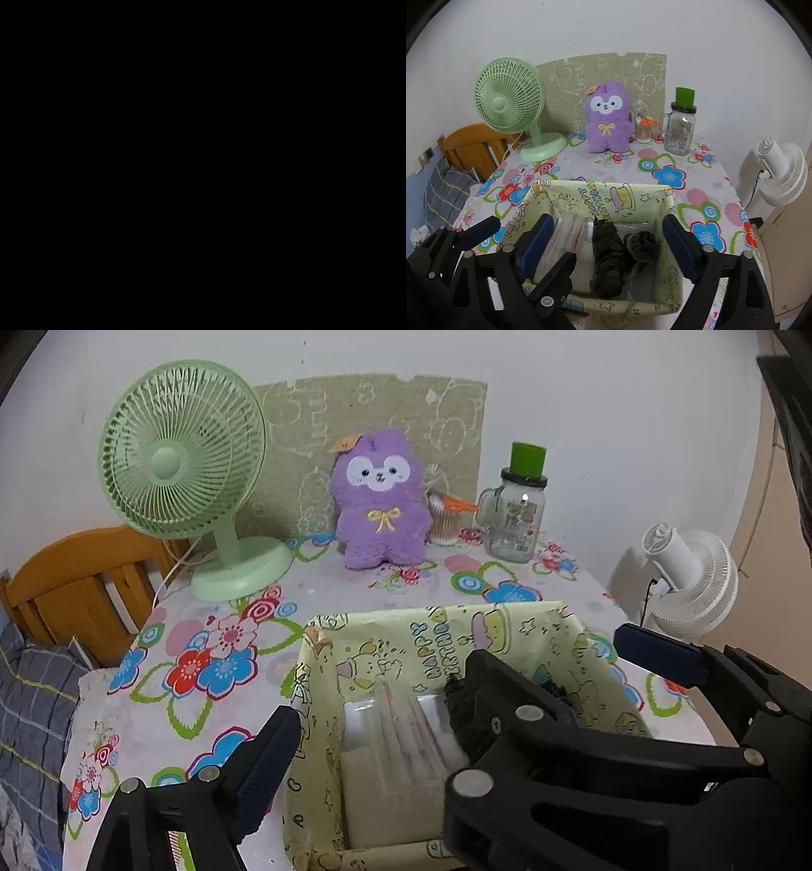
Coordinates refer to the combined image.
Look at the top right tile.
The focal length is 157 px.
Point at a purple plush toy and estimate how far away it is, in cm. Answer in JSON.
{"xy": [607, 119], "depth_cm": 40.3}
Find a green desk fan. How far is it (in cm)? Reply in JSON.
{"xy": [512, 106], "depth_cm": 29.5}
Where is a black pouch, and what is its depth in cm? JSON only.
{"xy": [643, 244], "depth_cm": 16.5}
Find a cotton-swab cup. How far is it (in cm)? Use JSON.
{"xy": [643, 130], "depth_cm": 44.6}
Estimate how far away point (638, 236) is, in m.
0.18
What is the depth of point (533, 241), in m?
0.08
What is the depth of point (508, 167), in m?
0.43
